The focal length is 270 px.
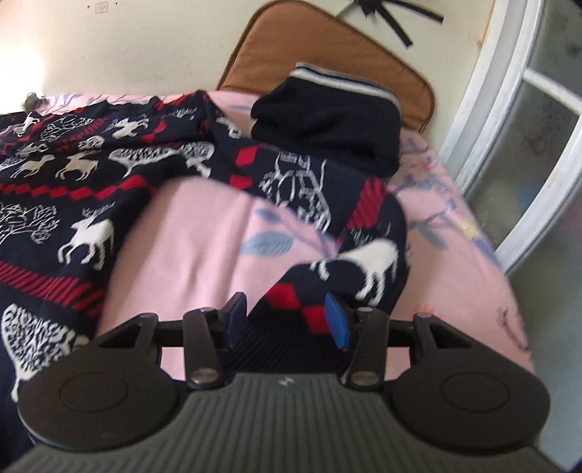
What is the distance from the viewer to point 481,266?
22.0 centimetres

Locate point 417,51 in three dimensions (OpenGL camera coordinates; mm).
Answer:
(220, 300, -339)

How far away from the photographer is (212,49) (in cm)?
36.1

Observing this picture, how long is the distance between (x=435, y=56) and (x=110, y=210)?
514mm

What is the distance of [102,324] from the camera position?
13.1 cm

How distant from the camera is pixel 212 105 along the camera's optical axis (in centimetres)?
30.5

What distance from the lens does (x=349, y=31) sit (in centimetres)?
32.1

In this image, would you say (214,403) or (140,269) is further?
(140,269)

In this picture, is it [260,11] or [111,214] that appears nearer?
[111,214]

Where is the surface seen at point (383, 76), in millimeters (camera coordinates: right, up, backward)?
(157, 250, -366)

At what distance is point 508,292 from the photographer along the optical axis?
20.1cm

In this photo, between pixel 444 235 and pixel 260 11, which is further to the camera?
pixel 260 11

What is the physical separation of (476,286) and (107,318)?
0.295 metres

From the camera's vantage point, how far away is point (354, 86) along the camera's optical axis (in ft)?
0.907

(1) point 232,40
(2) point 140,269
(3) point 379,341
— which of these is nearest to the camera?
(3) point 379,341

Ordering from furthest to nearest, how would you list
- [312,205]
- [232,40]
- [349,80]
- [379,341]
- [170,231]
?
[232,40] > [349,80] > [312,205] > [170,231] > [379,341]

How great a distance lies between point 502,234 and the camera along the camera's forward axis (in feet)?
1.190

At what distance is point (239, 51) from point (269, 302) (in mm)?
392

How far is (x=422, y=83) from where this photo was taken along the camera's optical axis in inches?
14.47

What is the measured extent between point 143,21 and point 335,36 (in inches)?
12.89

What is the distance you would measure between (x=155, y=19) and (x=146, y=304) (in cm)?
45.3

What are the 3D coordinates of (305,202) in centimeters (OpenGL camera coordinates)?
(1.6, 2.4, -22.5)

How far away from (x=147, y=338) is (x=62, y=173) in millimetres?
268
